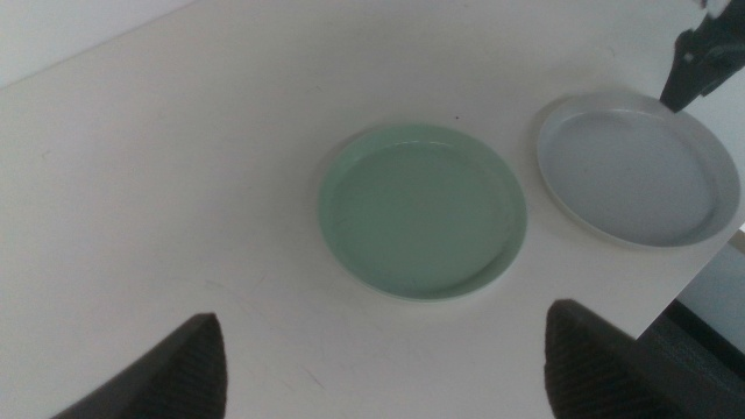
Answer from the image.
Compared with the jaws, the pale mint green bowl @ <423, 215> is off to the right.
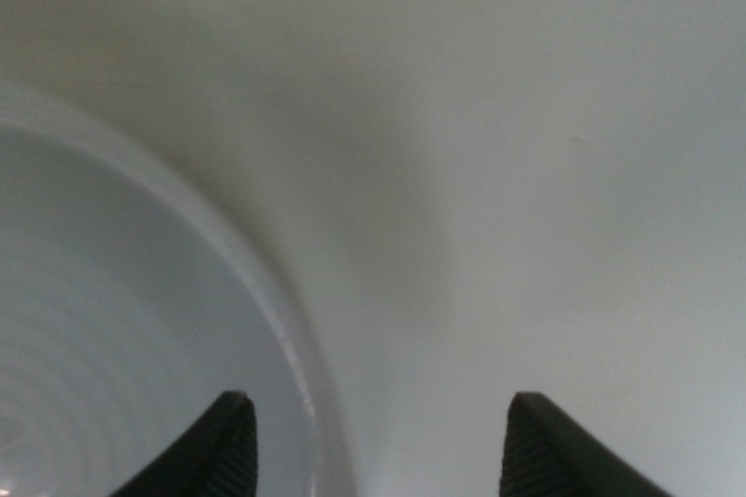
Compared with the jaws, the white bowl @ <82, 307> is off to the left.
